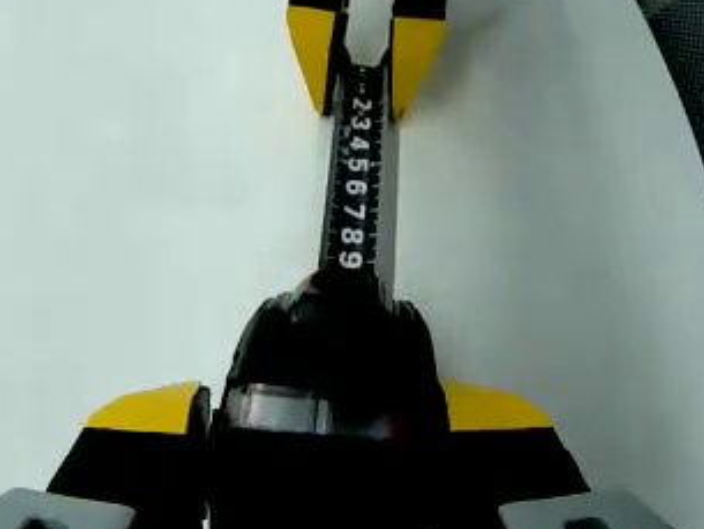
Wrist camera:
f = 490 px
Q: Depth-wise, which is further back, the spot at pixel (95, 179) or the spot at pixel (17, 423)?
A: Farther: the spot at pixel (95, 179)
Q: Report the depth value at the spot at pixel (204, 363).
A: Estimated at 6.9 inches.
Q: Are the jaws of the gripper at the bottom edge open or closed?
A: The jaws at the bottom edge are open, spread apart on either side of a black object.
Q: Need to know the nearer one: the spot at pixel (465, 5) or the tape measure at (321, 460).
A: The tape measure at (321, 460) is the nearer one.
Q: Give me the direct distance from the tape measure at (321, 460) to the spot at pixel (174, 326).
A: Looks like 4.6 inches.
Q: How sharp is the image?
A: Somewhat blurry and low resolution
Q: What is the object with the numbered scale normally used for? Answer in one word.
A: Measuring
